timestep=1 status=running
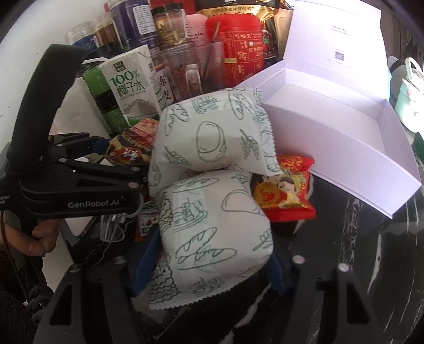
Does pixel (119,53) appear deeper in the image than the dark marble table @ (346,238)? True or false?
True
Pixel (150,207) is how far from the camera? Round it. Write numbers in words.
Fourteen centimetres
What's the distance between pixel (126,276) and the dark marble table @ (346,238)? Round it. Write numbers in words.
Sixteen centimetres
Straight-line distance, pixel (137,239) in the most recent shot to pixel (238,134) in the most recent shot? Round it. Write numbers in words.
Twelve centimetres
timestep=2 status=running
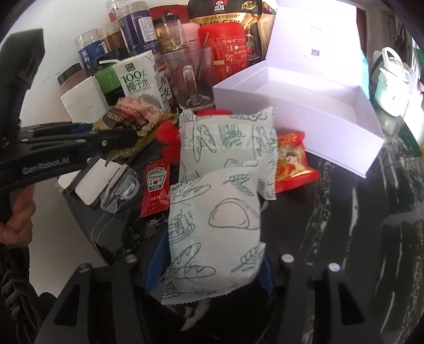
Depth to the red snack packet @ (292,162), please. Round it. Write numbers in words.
Fourteen centimetres
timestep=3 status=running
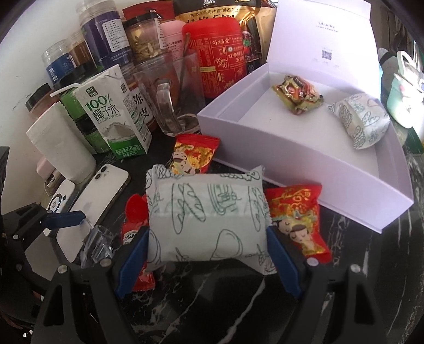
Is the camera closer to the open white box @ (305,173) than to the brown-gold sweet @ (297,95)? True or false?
True
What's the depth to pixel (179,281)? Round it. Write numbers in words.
Twelve centimetres
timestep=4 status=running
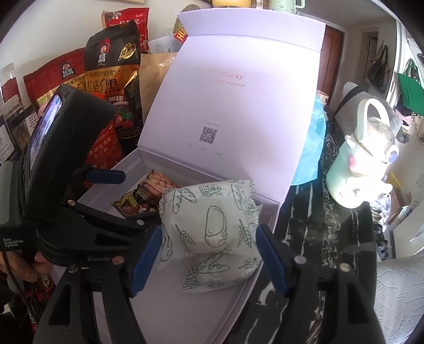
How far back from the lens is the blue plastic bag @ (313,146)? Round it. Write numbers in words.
Twenty centimetres
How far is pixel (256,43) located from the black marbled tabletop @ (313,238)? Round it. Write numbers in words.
Thirty centimetres
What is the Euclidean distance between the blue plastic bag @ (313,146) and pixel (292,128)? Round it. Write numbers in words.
Six centimetres
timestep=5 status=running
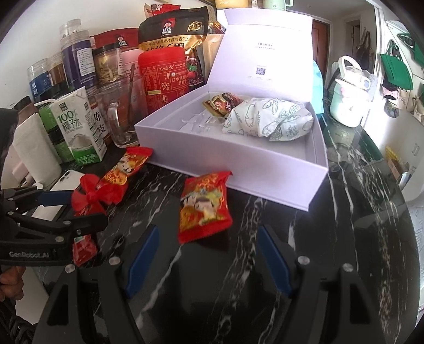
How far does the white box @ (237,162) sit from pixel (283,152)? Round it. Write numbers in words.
Eleven centimetres
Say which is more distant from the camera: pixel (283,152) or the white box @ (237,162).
Pixel (283,152)
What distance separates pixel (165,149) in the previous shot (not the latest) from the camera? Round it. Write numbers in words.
Twenty-three centimetres
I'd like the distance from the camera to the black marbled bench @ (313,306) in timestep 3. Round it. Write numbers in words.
Four centimetres
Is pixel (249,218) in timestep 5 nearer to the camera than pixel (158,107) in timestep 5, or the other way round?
Pixel (249,218) in timestep 5
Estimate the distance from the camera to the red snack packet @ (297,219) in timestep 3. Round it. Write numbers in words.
Eleven centimetres
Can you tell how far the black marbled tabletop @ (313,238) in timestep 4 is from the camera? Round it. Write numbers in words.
Twenty centimetres
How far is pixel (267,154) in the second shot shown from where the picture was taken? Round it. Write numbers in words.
Fourteen centimetres
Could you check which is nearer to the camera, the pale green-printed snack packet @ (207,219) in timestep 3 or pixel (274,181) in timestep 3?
The pale green-printed snack packet @ (207,219) in timestep 3
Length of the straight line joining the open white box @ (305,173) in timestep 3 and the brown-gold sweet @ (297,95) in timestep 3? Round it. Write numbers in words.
Fourteen centimetres
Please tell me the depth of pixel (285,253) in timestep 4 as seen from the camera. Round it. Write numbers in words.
Eight centimetres
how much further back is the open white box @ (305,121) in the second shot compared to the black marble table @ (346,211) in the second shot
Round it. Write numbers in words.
Three centimetres
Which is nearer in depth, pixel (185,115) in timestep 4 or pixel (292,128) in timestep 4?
Pixel (292,128) in timestep 4
